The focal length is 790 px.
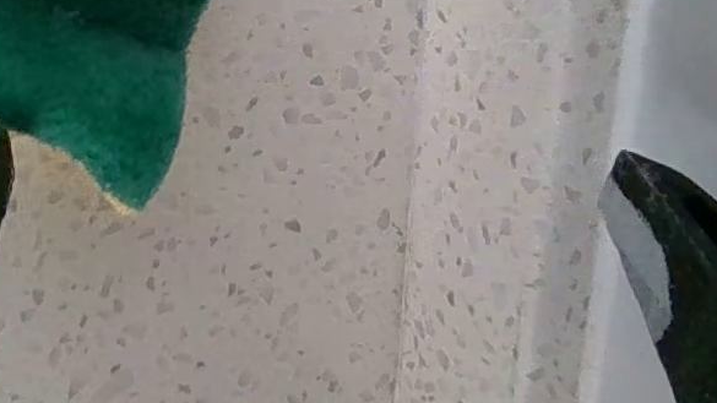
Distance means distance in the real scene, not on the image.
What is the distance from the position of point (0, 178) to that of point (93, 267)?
0.141 feet

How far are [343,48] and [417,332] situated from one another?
0.228 feet

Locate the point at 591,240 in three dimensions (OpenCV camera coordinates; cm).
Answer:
(4.4, 0.8, 16.2)

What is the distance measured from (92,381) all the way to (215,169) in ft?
0.171

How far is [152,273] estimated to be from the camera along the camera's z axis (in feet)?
0.532

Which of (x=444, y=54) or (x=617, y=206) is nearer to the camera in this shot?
(x=617, y=206)

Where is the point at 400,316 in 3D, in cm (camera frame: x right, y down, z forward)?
(0.9, 2.8, 19.8)

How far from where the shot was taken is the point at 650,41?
6.18 inches

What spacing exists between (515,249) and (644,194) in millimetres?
45

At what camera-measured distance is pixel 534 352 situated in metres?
0.162

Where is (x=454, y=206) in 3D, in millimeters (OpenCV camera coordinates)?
(20, 1, 177)

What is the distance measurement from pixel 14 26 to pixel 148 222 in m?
0.050

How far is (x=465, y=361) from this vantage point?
17.7 cm

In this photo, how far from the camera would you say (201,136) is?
0.527ft

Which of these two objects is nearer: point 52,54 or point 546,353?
point 52,54

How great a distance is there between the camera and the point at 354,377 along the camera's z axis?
19.5 cm

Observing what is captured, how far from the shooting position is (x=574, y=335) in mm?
165

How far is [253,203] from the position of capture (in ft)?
0.558

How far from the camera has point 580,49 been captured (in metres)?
0.152

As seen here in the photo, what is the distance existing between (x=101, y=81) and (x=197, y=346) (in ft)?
0.213
